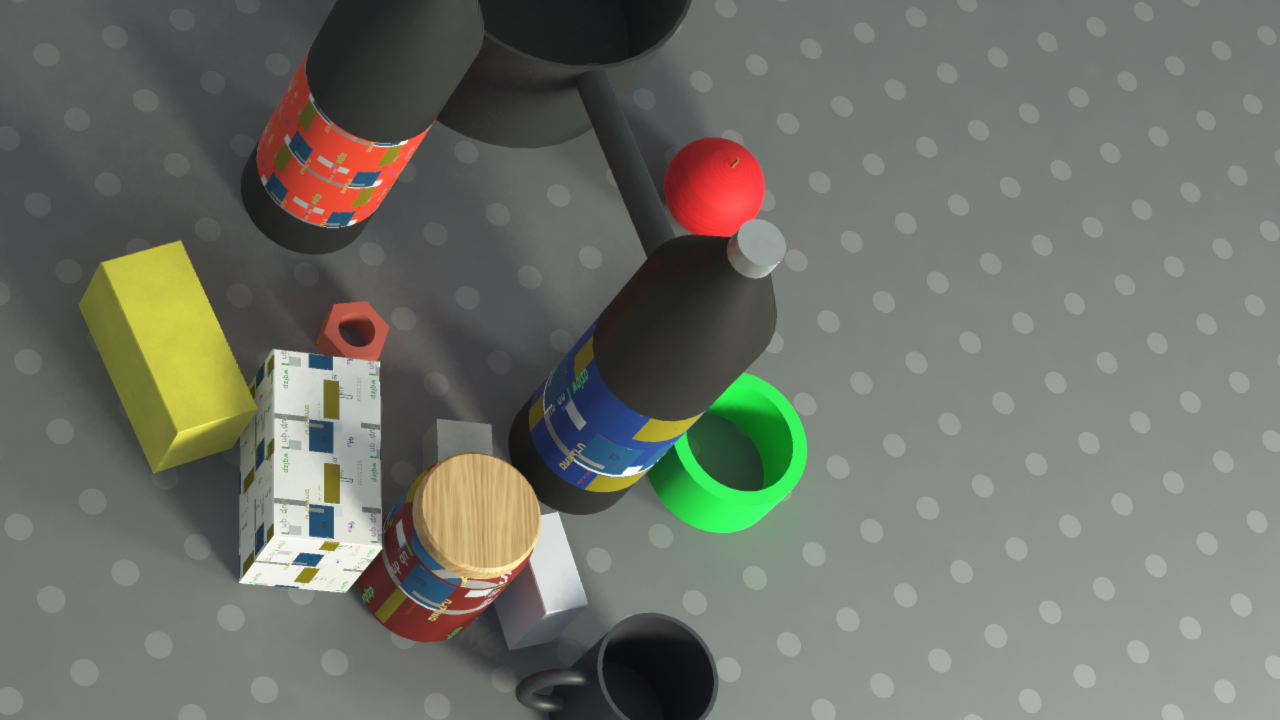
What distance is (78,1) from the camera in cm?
201.1

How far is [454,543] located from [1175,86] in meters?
0.803

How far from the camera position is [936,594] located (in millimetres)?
2067

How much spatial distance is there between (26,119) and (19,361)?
0.559ft

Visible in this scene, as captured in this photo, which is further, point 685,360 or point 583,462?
point 583,462

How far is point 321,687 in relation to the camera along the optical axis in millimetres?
1874

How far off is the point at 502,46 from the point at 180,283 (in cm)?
26.6

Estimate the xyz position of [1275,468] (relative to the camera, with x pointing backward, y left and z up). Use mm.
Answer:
(-2220, -459, -78)

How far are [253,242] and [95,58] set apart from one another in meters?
0.160

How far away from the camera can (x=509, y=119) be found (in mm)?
2053

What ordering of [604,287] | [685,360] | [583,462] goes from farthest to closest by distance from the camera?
[604,287], [583,462], [685,360]

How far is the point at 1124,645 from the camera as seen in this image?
210.7 cm

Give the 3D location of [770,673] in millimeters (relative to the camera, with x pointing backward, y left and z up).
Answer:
(-1995, -85, -204)

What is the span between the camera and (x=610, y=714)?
6.068 ft

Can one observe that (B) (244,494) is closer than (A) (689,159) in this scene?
Yes

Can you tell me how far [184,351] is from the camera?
186.3cm

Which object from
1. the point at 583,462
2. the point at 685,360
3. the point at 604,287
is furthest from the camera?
the point at 604,287

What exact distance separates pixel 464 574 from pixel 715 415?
11.95 inches

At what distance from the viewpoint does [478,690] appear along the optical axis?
1913 millimetres

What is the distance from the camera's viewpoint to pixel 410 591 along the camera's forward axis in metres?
1.851

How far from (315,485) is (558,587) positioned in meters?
0.164

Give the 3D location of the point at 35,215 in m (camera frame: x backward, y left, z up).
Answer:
(-1.935, 0.381, 0.091)

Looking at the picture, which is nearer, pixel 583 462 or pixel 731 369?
pixel 731 369
